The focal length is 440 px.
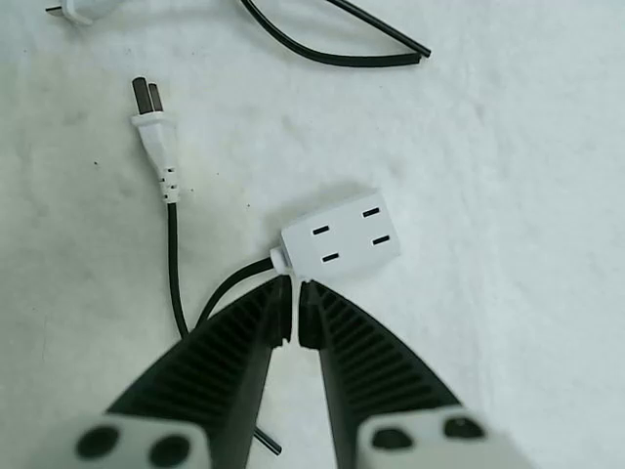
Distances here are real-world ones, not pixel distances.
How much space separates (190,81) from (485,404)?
7.68 inches

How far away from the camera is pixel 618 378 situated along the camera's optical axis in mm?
193

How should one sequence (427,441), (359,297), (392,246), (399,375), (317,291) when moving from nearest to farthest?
(427,441), (399,375), (317,291), (392,246), (359,297)

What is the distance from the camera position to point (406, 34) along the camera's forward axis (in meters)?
0.195

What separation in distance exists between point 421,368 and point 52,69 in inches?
8.18

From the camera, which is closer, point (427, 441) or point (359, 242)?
point (427, 441)

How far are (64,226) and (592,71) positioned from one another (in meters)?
0.244

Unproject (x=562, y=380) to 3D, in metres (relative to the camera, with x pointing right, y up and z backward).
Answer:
(0.111, -0.066, -0.194)

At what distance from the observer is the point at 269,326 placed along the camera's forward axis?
0.117 m

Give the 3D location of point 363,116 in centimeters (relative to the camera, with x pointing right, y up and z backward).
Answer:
(2.5, 5.0, -19.8)

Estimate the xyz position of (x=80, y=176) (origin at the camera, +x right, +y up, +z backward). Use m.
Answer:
(-0.104, 0.024, -0.205)

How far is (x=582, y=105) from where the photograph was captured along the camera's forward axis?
191mm

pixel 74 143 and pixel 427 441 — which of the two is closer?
pixel 427 441

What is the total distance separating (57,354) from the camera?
0.208 m

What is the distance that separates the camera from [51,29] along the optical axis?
0.674 ft

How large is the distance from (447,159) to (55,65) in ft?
0.603

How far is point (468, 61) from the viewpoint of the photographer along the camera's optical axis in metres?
0.194

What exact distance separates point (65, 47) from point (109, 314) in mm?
125

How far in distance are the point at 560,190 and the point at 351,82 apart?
0.102 meters

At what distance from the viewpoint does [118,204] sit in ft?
0.671

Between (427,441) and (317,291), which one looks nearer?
(427,441)

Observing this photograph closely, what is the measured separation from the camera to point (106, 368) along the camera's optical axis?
207 mm

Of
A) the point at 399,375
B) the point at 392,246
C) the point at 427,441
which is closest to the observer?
the point at 427,441
